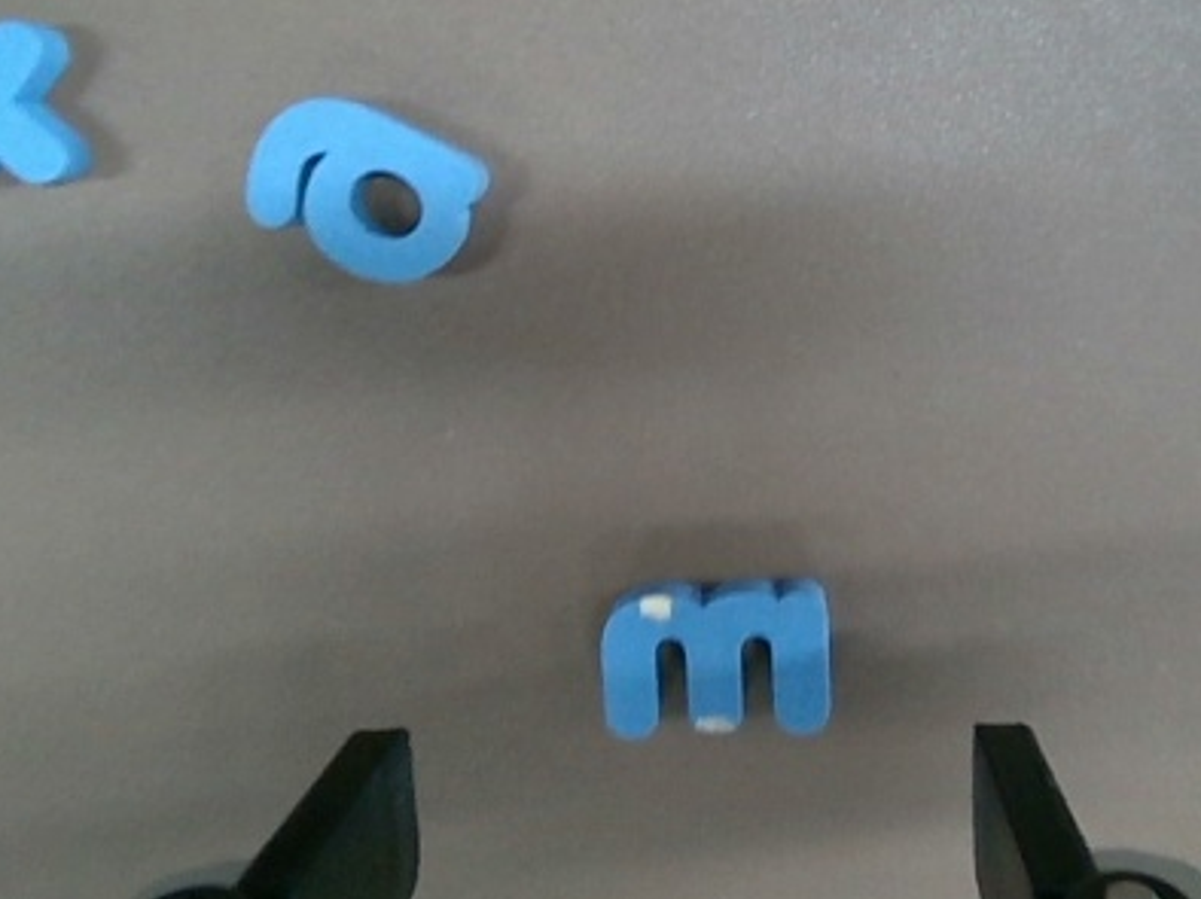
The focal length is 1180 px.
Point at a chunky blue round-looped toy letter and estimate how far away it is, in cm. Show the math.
Pixel: (312, 166)
Endpoints: (260, 138), (462, 239)
Size in pixels = sqrt((462 - 260)**2 + (239 - 138)**2) = 226 px
Real size ~ 3.4 cm
Distance from the camera = focal length * real size / size in pixels = 1180 * 3.4 / 226 = 17.8 cm
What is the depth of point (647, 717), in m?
0.190
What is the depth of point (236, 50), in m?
0.181
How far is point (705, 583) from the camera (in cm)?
19.4
